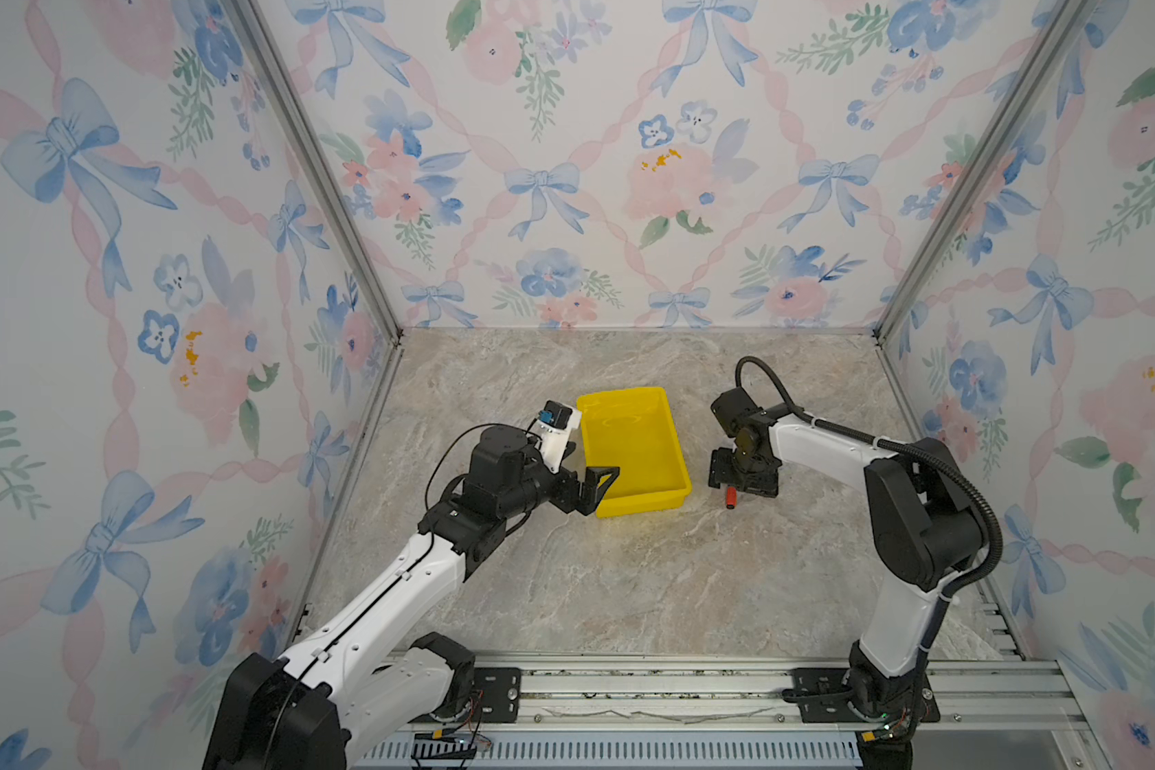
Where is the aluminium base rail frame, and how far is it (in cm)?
(723, 683), 77.7 cm
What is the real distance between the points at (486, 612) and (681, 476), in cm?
39.6
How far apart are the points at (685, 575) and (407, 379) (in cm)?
72.0
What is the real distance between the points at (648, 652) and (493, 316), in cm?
80.0
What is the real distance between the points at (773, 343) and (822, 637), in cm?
63.7
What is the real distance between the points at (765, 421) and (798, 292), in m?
0.586
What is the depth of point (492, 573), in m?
0.872
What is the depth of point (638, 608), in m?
0.839
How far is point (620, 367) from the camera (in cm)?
116.1
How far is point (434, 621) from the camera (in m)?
0.825
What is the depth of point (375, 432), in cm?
105.3
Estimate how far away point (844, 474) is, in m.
0.590
